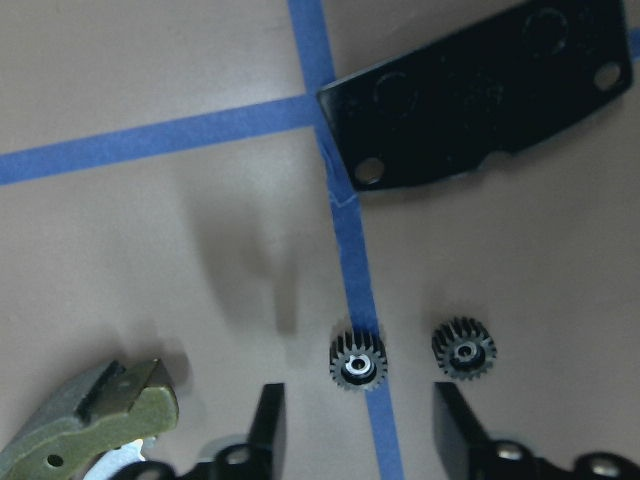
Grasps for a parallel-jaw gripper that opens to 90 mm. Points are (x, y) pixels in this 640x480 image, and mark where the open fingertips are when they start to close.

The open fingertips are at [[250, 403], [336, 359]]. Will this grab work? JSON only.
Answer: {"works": false, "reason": "finger_hits_object"}

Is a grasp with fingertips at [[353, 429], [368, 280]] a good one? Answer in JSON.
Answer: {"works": true}

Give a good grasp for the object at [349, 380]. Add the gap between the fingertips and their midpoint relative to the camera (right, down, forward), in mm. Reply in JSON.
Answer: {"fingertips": [[307, 362], [409, 357]], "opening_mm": 39, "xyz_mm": [14, 46, 179]}

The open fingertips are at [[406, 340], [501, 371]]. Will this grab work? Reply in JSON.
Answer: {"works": true}

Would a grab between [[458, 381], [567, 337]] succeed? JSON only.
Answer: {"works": false, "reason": "slips"}

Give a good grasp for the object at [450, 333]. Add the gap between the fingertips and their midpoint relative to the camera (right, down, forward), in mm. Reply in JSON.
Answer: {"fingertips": [[408, 368], [516, 320]], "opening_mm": 44, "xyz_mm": [53, 39, 176]}

